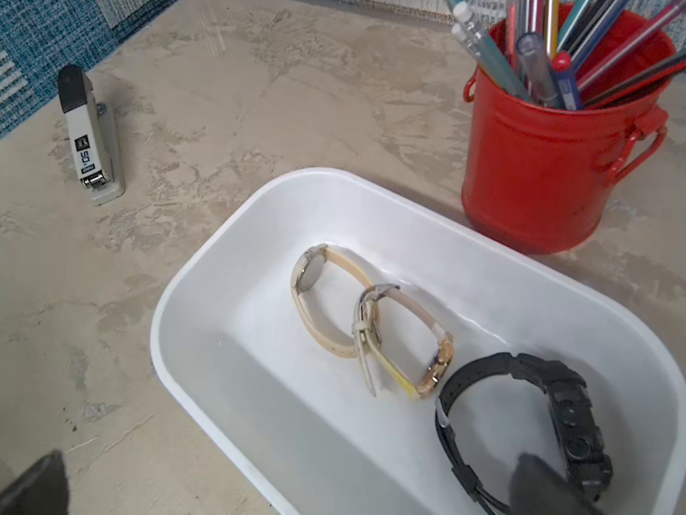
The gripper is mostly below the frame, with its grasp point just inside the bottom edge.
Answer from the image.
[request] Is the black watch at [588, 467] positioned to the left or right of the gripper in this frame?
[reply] Right.
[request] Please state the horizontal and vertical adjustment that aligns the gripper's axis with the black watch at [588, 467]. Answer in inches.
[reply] 5.2 in to the right, 3.5 in down.
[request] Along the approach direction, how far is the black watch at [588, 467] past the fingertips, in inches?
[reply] Around 2.9 in.
